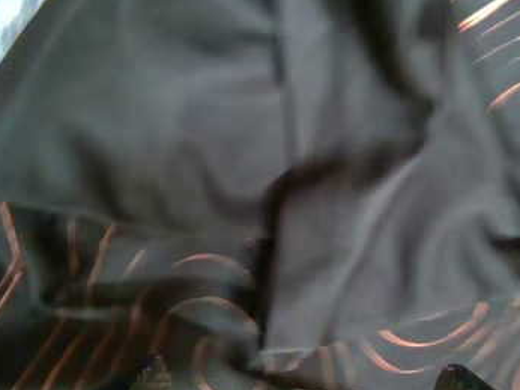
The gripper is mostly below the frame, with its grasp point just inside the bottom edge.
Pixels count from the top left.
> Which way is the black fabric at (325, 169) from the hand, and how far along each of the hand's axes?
0.7 cm right, 1.2 cm up and 8.3 cm forward
